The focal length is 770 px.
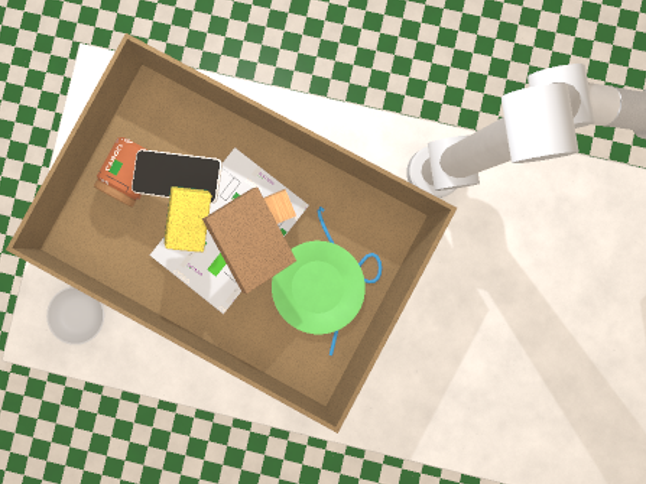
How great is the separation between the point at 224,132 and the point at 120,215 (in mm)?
243

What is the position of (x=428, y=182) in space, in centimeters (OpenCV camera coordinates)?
(18.2, -10.4, 137.7)

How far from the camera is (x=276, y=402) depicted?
1.387m

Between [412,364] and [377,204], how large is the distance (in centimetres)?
29.1

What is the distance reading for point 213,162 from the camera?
1251 mm

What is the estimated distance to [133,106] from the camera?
1371 millimetres

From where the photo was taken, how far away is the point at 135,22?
2.219m

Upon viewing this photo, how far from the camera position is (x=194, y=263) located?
1363 mm

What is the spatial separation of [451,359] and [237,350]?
1.245 ft

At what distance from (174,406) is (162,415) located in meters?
0.042

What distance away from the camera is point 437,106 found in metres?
2.294

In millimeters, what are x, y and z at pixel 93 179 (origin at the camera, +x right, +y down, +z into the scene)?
(-416, -112, 1362)

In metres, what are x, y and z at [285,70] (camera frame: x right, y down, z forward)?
(-0.110, -0.506, 2.256)

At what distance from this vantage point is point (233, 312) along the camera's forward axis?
4.529ft

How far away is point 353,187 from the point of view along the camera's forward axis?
4.606 ft

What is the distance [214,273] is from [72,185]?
11.85 inches

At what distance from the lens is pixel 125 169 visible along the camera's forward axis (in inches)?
50.55
